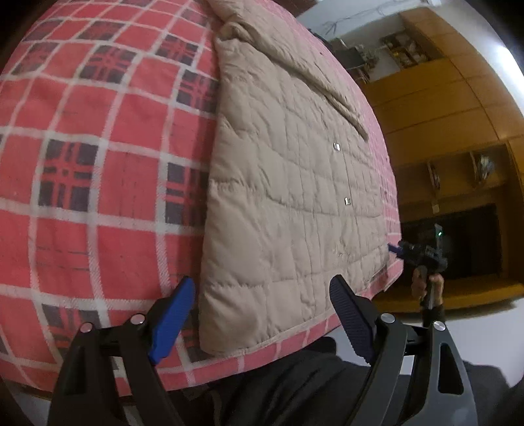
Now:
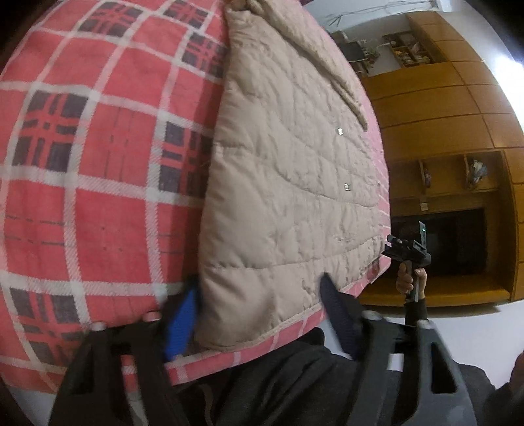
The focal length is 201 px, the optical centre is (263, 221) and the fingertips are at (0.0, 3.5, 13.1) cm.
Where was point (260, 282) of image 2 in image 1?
[254, 298]
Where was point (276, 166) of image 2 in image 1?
[268, 194]
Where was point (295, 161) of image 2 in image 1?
[290, 184]
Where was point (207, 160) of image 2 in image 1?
[204, 194]
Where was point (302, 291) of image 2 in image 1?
[301, 305]
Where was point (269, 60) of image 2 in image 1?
[258, 90]
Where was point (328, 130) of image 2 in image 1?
[324, 148]
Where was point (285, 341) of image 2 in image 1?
[290, 350]
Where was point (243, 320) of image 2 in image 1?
[240, 331]
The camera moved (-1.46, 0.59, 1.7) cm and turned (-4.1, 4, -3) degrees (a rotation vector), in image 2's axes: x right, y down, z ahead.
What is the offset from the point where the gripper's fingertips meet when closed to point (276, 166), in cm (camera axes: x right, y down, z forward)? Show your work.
Match in image 1: (268, 194)
Lens distortion: small
Without the rotation = (268, 194) rotated by (4.1, -4, 3) degrees = (256, 179)
Shift in x = 256 - 276 = -20 px
Pixels from centre = 256 - 263 = -7 px
Depth = (focal length * move right - pixels from centre * move ahead) / shift = (201 * (-1.46) - (-7) * 1.7) / (-20) = (-293.46 - (-11.9)) / (-20) = -281.56 / (-20) = 14.1 cm
Right of the camera = (x - centre x) * depth / focal length = (276 - 263) * 14.1 / 201 = 0.9 cm
Down from the camera = (y - centre y) * depth / focal length = (166 - 221) * 14.1 / 201 = -3.9 cm
Offset = (right, down, depth) - fingertips = (0.9, -3.9, 14.1) - (0.0, 3.5, 13.1) = (0.9, -7.4, 1.0) cm
Between the fingers? no
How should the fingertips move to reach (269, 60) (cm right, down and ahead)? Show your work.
Match in image 1: (258, 90)
Lens distortion: significant, but it mostly cancels in the depth
Without the rotation = (258, 90) rotated by (4.1, -4, 3) degrees = (251, 68)
Shift in x = 251 - 269 = -18 px
Pixels from centre = 251 - 263 = -12 px
Depth = (focal length * move right - pixels from centre * move ahead) / shift = (201 * (-1.46) - (-12) * 1.7) / (-18) = (-293.46 - (-20.4)) / (-18) = -273.06 / (-18) = 15.2 cm
Right of the camera ≈ 0.6 cm
Down from the camera ≈ -16.0 cm
Offset = (right, down, depth) - fingertips = (0.6, -16.0, 15.2) - (0.0, 3.5, 13.1) = (0.6, -19.5, 2.1) cm
Between the fingers? no
